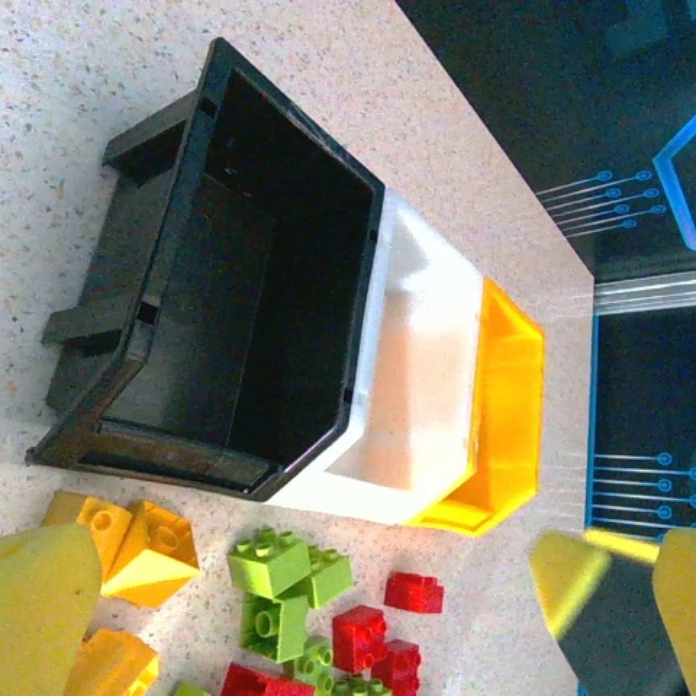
* **the black bin @ <210, 337> longest dimension:** 19 cm
* **estimated width of the black bin @ <210, 337>:** 13 cm
* **the red block @ <413, 593> maximum length:** 4 cm
* **the lime green block @ <271, 622> depth:** 30 cm
* **the lime green studded lego @ <268, 564> depth estimate:** 29 cm
